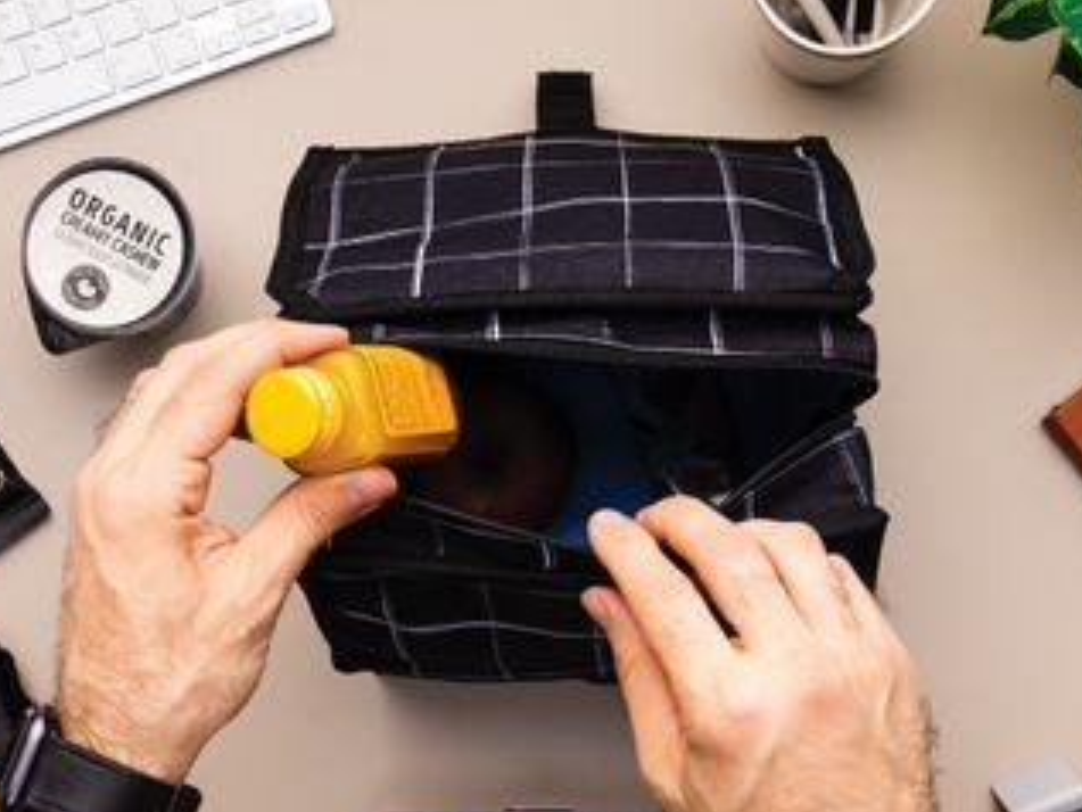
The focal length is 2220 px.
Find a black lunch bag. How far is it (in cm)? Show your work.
Location: (588, 312)
Edges: (308, 571), (855, 196)
Apparent size = sqrt((855 - 308)**2 + (571 - 196)**2) = 663 px
Physical size ~ 27.8 cm
Distance = focal length * physical size / apparent size = 2220 * 27.8 / 663 = 93.1 cm
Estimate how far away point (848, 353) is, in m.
0.914
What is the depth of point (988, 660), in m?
1.053
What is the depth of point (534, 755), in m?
1.062
